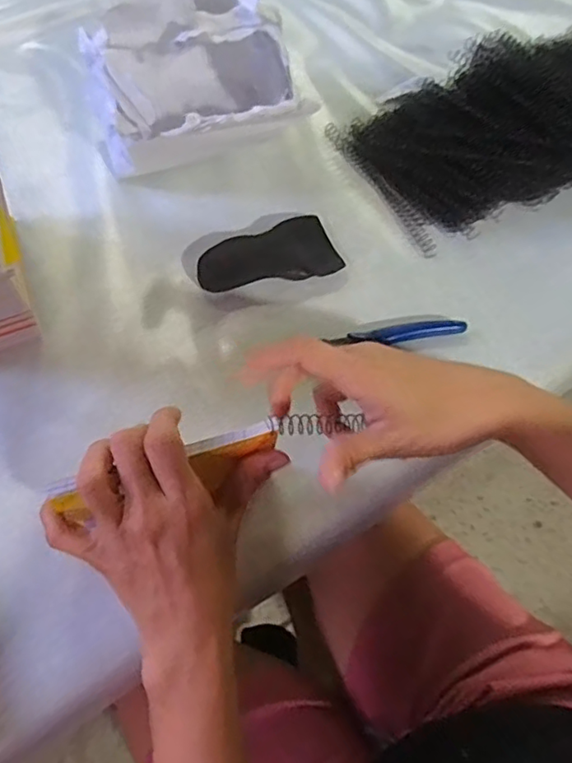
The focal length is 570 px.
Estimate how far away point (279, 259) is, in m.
0.475
